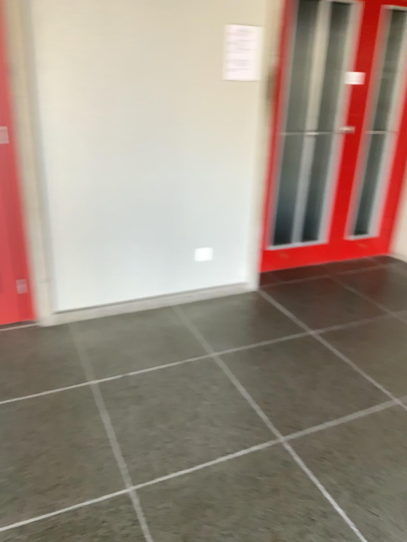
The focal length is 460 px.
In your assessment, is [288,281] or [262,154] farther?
[288,281]

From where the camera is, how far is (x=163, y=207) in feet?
9.31

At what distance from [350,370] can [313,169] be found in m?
1.69

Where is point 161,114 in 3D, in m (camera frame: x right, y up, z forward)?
(-0.25, 0.89, 2.62)

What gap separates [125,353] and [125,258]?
2.09 feet

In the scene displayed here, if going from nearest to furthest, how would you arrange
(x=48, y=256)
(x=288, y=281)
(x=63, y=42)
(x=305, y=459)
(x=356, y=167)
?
1. (x=305, y=459)
2. (x=63, y=42)
3. (x=48, y=256)
4. (x=288, y=281)
5. (x=356, y=167)

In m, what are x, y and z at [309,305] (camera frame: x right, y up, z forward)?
(0.74, -0.25, 3.19)

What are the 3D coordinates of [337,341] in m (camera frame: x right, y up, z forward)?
(0.80, -0.43, 2.75)

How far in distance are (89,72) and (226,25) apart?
83 cm

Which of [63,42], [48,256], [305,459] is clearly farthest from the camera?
[48,256]

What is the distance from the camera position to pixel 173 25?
246cm

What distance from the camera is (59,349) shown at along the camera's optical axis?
2.54m

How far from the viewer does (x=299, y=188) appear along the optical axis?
11.5 feet

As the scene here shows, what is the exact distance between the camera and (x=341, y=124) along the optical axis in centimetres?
344

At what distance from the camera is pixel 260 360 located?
2.54m

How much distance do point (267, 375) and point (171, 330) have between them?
678 millimetres

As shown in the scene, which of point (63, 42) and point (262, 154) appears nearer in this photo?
point (63, 42)

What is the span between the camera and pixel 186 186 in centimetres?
285

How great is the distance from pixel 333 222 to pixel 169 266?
152cm

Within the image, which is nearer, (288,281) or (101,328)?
(101,328)

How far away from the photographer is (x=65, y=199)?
2.58 meters

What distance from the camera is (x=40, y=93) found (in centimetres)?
232

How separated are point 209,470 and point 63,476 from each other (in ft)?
1.86
